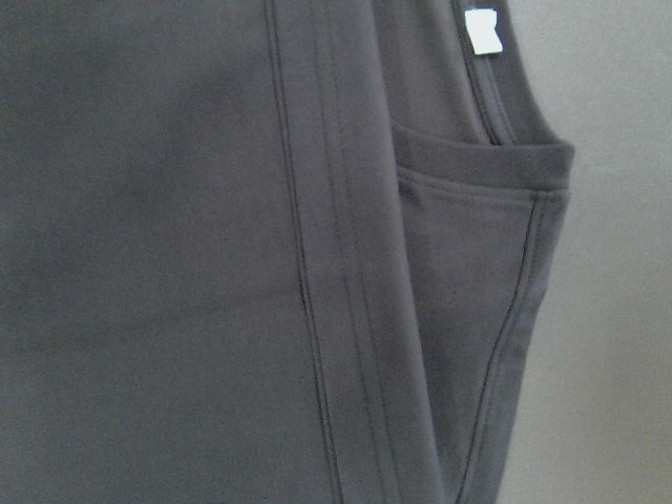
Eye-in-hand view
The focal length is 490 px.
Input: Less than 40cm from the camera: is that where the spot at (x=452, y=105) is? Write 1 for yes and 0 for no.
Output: 1
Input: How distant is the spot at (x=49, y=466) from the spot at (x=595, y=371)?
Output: 21.2cm
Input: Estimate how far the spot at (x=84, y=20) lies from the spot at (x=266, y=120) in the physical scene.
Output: 8.1cm
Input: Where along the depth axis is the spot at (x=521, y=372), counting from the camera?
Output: 19.3cm
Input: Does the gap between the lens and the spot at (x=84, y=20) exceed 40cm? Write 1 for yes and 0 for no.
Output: 0
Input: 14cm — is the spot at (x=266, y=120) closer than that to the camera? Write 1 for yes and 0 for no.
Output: 0
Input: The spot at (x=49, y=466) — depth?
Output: 17.7cm
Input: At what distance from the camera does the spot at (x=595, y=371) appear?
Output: 19.6cm
